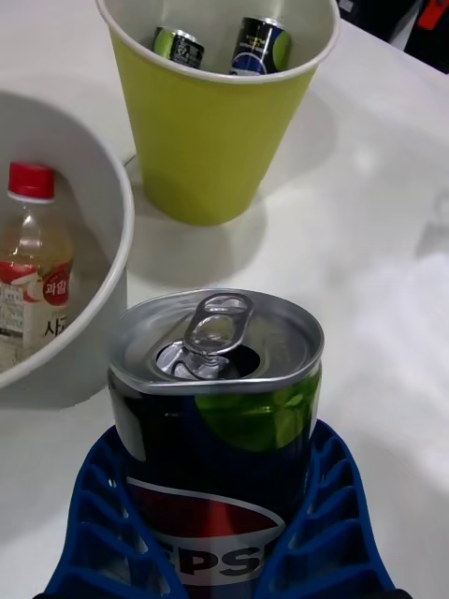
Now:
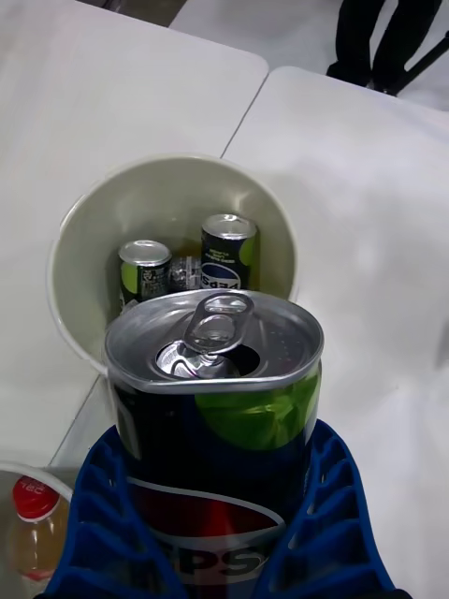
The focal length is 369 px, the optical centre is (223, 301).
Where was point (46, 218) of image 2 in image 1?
[63, 60]
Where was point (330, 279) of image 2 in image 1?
[331, 166]
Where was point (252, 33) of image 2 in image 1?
hidden
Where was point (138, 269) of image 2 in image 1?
[175, 38]
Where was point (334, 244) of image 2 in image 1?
[338, 140]
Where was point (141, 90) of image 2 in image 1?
out of view
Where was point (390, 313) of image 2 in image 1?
[382, 202]
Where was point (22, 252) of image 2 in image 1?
[32, 82]
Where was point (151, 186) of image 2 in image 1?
out of view
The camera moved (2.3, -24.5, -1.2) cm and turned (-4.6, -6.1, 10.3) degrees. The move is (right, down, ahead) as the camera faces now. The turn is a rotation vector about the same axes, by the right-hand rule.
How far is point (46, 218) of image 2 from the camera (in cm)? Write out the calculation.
In image 1: (63, 60)
Lens distortion: small
Without the rotation = (63, 60) rotated by (4.6, 6.1, -10.3) degrees = (58, 58)
Parallax in y = 58 - 218 = -160 px
Pixels from centre = 58 - 301 = -243 px
Depth = (focal length * move down - pixels from centre * move ahead) / parallax = (369 * (-24.5) - (-243) * (-1.2)) / (-160) = (-9040.5 - 291.6) / (-160) = -9332.1 / (-160) = 58.3 cm
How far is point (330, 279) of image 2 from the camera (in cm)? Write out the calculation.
In image 1: (331, 166)
Lens distortion: small
Without the rotation = (331, 166) rotated by (4.6, 6.1, -10.3) degrees = (349, 104)
Parallax in y = 104 - 279 = -175 px
Pixels from centre = 104 - 301 = -197 px
Depth = (focal length * move down - pixels from centre * move ahead) / parallax = (369 * (-24.5) - (-197) * (-1.2)) / (-175) = (-9040.5 - 236.4) / (-175) = -9276.9 / (-175) = 53.0 cm
